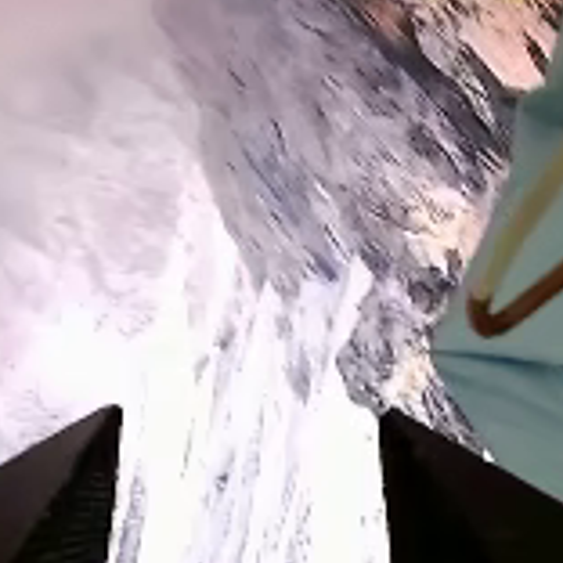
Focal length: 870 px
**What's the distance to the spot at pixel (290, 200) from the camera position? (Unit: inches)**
Approx. 17.3 in.

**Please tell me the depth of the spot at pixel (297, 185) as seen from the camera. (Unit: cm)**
Approx. 43.9 cm.

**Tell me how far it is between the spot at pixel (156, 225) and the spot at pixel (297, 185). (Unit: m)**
Approx. 0.074 m.

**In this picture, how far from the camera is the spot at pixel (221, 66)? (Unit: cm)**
Approx. 45.3 cm.

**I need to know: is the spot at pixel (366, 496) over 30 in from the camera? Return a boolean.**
False

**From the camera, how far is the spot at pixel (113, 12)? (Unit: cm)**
Approx. 46.3 cm.

